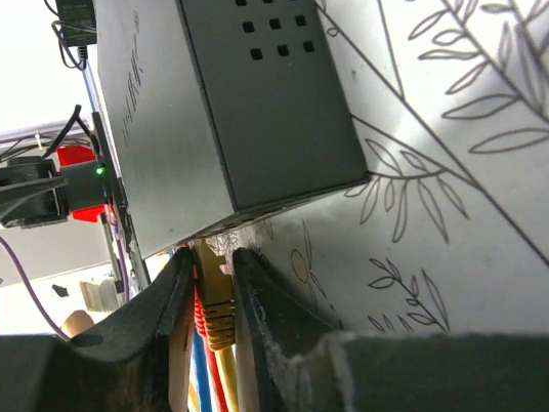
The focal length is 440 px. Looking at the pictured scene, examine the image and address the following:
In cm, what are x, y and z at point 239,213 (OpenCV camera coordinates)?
(-0.6, 0.1, 7.0)

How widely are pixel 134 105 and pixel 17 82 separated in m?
0.766

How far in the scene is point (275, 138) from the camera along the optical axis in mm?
73

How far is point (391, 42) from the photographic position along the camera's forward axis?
6.6cm

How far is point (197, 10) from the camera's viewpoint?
0.073 meters

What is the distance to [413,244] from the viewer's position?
0.240 feet

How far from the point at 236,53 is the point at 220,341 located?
9.1cm

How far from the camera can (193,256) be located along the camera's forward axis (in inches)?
5.35

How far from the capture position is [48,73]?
0.754 meters

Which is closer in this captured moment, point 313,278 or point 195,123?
point 195,123

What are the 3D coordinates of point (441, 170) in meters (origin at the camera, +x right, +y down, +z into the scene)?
(0.023, -0.005, 0.064)

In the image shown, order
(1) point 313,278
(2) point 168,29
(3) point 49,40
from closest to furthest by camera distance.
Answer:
(2) point 168,29
(1) point 313,278
(3) point 49,40

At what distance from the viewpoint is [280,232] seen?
12.0 cm

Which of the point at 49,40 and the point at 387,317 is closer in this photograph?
the point at 387,317

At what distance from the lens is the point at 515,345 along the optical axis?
36 mm

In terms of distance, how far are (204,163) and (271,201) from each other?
16mm

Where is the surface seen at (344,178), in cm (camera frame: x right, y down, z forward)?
(1.1, -0.5, 7.7)

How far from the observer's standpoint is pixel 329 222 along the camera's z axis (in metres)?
0.095

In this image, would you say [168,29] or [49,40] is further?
[49,40]

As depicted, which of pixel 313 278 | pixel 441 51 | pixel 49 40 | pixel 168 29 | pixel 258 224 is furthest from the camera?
pixel 49 40

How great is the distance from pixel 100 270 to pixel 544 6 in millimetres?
2542

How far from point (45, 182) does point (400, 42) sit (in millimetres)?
191

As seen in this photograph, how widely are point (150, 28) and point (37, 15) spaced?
708 mm
